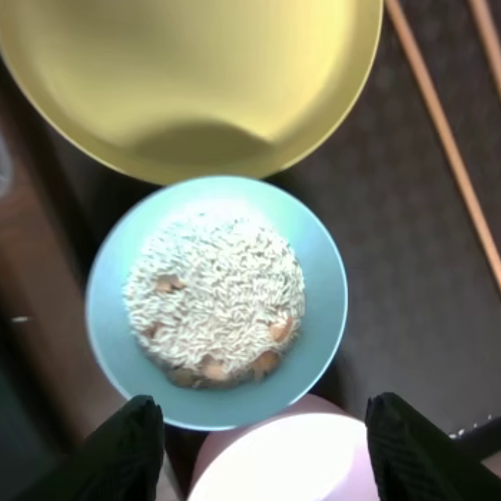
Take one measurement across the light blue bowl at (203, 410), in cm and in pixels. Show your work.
Actual span ≈ 12.2 cm
Edges: (90, 334), (344, 271)
Apparent span = √((344 - 90)² + (334 - 271)²) = 262 px
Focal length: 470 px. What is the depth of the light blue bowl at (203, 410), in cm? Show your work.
Distance from the camera = focal length × actual span / apparent span = 470 × 12.2 / 262 = 21.9 cm
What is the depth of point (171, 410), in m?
0.22
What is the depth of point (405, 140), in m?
0.27
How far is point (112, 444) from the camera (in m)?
0.07
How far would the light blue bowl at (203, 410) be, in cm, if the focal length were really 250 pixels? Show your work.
Distance from the camera = focal length × actual span / apparent span = 250 × 12.2 / 262 = 11.6 cm
